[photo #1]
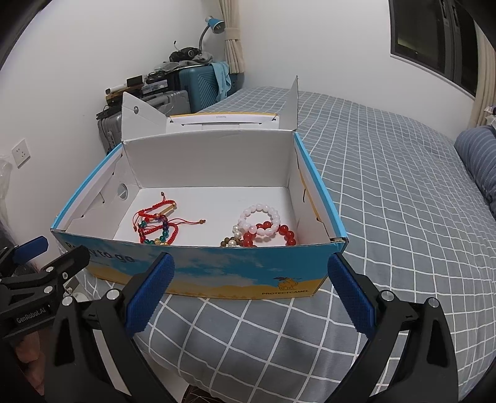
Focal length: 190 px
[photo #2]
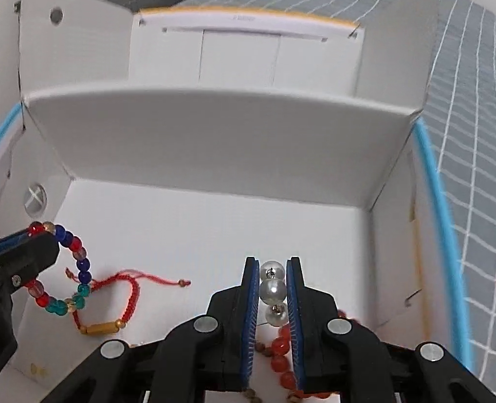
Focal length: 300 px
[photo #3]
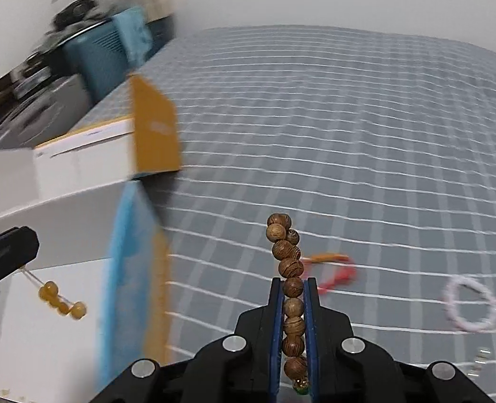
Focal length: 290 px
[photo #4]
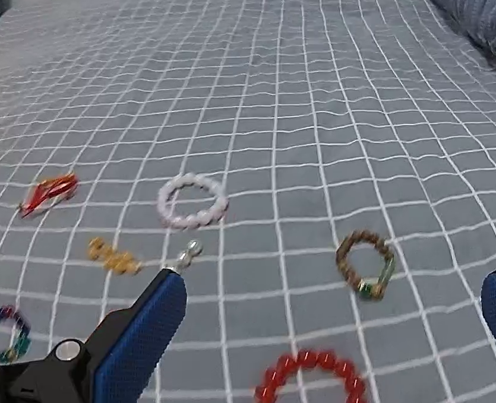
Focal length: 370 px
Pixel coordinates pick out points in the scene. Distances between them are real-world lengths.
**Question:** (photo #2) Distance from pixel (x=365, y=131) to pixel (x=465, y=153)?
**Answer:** Roughly 231 mm.

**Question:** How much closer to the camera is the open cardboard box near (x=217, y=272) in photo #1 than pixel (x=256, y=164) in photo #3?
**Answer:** 310 mm.

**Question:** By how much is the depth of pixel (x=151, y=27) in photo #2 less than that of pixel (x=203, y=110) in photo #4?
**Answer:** 110 mm.

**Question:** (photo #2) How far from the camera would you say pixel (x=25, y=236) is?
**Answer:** Roughly 118 mm.

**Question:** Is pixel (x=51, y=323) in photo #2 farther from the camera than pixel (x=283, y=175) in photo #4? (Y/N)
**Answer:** N.

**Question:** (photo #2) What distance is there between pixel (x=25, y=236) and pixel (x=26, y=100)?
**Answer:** Roughly 161 mm.

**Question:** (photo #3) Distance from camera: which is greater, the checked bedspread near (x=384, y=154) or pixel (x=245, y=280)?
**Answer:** The checked bedspread near (x=384, y=154).

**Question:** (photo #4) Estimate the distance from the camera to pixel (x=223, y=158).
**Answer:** Roughly 390 mm.

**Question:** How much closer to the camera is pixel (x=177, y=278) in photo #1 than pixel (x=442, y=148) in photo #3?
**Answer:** 265 mm.

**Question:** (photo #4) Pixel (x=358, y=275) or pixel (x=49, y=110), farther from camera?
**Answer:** Pixel (x=49, y=110).

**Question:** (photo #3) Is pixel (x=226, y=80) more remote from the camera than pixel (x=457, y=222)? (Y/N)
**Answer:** Y.

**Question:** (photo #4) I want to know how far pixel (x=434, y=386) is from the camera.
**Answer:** Roughly 196 mm.

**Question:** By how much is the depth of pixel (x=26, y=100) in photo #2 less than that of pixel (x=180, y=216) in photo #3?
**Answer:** 200 mm.

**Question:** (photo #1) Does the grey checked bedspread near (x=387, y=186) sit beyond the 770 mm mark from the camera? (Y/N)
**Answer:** N.

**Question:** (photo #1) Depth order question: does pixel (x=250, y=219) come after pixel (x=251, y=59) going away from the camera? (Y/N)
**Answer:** N.

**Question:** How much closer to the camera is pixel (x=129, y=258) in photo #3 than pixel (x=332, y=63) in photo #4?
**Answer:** 326 mm.

